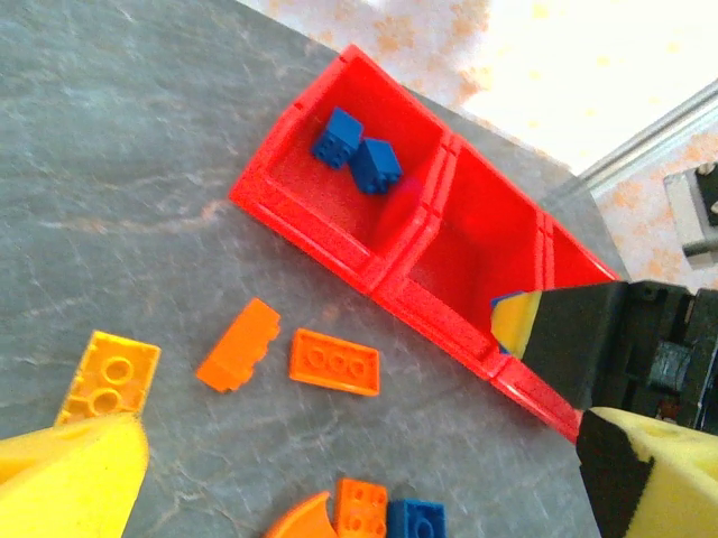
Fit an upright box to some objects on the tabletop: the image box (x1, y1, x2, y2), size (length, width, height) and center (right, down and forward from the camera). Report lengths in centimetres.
1. orange toy brick: [196, 298, 280, 392], [4.9, 2.5, 3.1], [-7.1, 4.7, 25.7] cm

